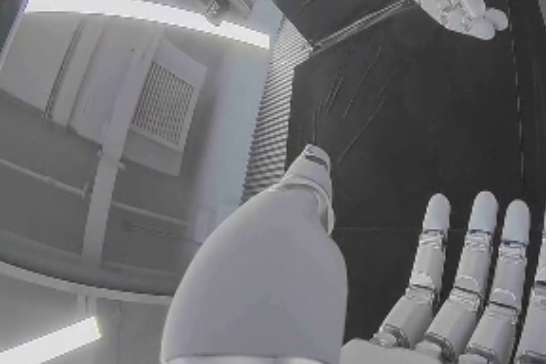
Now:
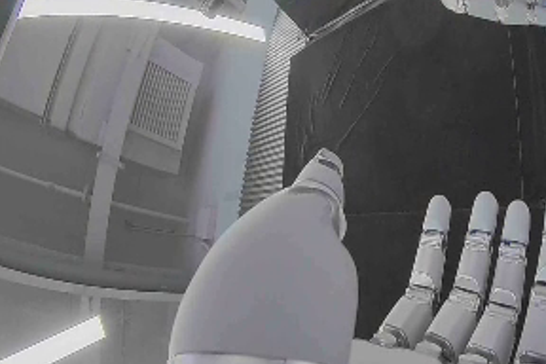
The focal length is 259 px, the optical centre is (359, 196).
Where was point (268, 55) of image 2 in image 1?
[272, 63]
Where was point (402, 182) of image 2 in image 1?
[404, 200]
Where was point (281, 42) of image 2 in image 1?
[286, 50]
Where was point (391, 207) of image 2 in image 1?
[392, 224]
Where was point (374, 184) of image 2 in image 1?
[375, 200]
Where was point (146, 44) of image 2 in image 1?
[151, 45]
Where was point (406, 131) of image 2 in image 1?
[409, 148]
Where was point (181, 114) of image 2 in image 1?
[183, 117]
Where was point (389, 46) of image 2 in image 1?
[394, 61]
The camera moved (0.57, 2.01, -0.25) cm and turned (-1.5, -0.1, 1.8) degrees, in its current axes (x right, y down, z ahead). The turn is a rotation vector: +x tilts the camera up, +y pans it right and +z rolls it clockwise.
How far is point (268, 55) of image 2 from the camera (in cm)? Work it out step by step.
Same point in image 1: (272, 63)
Lens distortion: too large to triangulate
Depth by eye ~ 180.4 cm
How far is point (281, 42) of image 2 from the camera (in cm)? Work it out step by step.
Same point in image 1: (286, 50)
Lens distortion: too large to triangulate
Depth by eye ~ 168.5 cm
